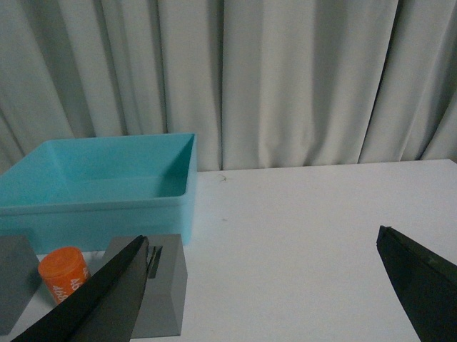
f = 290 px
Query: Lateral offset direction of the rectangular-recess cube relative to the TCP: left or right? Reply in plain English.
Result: For the rectangular-recess cube, it's left.
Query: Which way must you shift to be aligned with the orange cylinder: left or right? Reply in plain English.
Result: My answer: left.
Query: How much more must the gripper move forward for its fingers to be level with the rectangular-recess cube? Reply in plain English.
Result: 11.6 cm forward.
